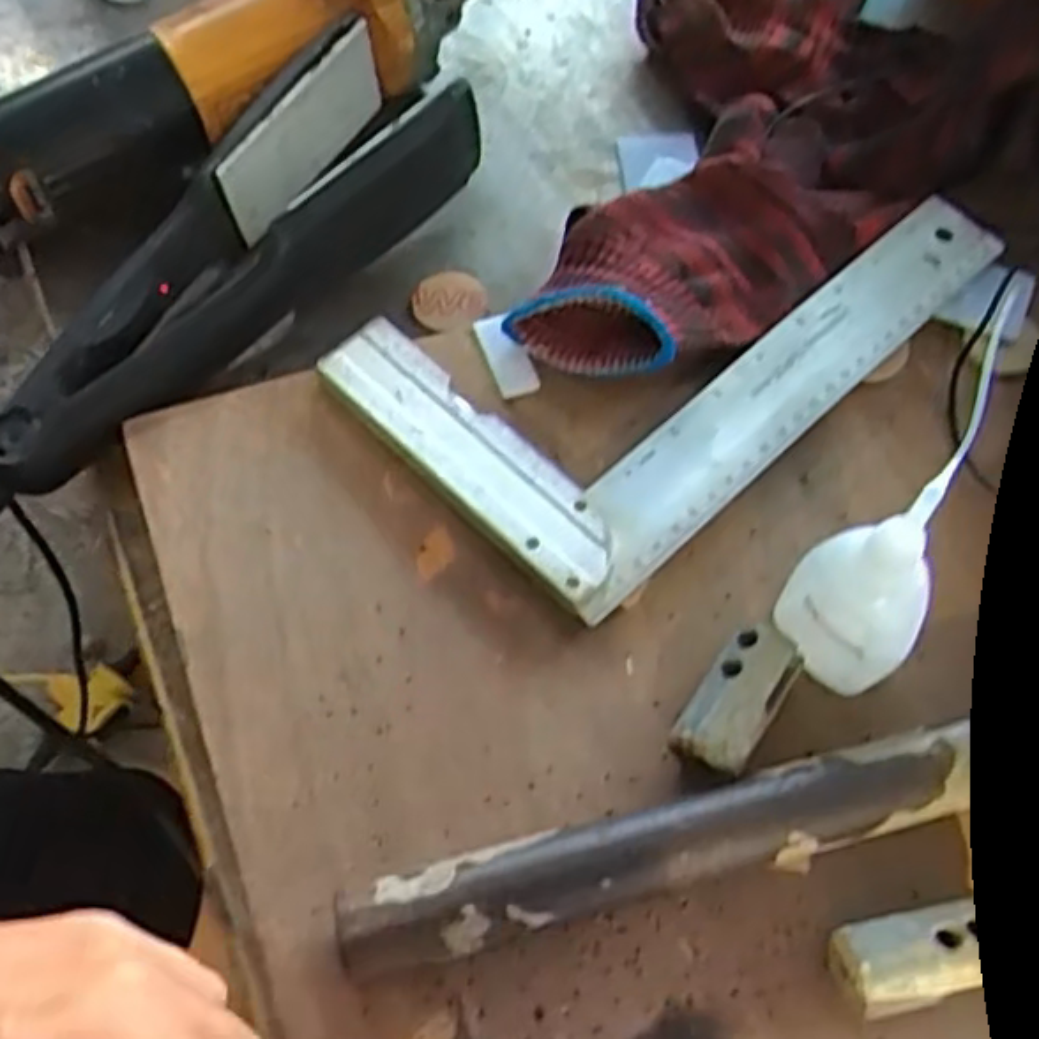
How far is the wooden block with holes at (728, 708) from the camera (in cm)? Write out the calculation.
Edges: (778, 631), (699, 762)
Actual size ≈ 5.1 cm
Size in the image = sqrt((778 - 699)^2 + (762 - 631)^2) = 153 px
Focal length ≈ 1080 px
Distance = focal length * actual size / size in the image = 1080 * 5.1 / 153 = 36.0 cm
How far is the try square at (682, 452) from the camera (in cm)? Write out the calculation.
Edges: (530, 570), (934, 195)
Actual size ≈ 22.8 cm
Size in the image = sqrt((934 - 530)^2 + (570 - 195)^2) = 551 px
Distance = focal length * actual size / size in the image = 1080 * 22.8 / 551 = 44.7 cm
